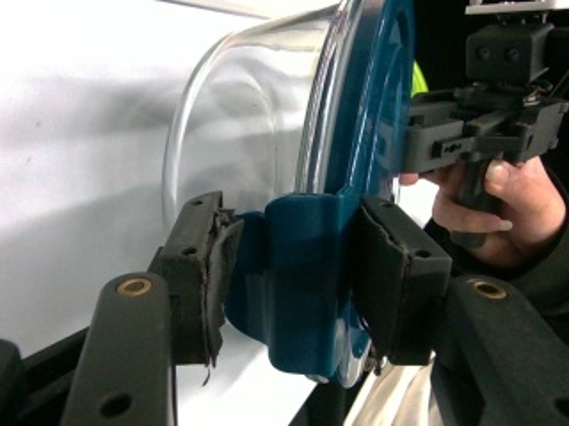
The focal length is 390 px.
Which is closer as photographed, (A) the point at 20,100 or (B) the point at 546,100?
(A) the point at 20,100

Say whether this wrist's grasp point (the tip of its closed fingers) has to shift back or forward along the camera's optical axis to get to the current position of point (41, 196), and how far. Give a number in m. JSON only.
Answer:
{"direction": "forward", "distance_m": 0.028}

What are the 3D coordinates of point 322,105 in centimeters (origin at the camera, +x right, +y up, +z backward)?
(1.0, 2.9, -10.4)

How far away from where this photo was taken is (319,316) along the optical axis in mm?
98

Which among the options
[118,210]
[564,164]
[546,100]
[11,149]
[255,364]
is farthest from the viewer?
[564,164]

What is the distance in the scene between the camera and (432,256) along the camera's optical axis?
0.237 ft

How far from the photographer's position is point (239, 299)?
112 millimetres

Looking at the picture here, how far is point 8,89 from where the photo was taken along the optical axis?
0.146m

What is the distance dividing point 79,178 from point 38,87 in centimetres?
4.3

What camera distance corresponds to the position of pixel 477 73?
256 millimetres

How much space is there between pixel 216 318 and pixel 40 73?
146mm

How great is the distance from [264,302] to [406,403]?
26.5 centimetres

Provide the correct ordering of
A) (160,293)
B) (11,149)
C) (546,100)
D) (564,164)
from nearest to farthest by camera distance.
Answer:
(160,293), (11,149), (546,100), (564,164)

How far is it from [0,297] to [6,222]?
0.088 feet

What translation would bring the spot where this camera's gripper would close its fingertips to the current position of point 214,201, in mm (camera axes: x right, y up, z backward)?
(-19, 11, 14)

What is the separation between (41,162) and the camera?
146mm

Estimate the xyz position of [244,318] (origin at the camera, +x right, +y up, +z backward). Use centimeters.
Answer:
(-1.2, -3.2, -11.5)

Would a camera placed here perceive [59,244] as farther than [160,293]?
Yes

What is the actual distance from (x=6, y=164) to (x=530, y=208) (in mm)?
298

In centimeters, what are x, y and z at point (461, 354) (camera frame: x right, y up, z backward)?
(2.9, -2.3, -6.6)

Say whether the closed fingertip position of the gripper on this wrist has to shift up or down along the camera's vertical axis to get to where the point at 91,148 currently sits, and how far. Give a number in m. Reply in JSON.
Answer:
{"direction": "up", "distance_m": 0.037}

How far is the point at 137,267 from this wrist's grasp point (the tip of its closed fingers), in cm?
8.2

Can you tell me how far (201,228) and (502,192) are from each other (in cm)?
22.7

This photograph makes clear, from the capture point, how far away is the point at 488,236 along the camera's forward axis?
29.5cm

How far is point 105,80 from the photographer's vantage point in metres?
0.185

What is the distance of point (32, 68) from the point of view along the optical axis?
15.7cm

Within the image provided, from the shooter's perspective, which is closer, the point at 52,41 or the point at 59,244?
the point at 59,244
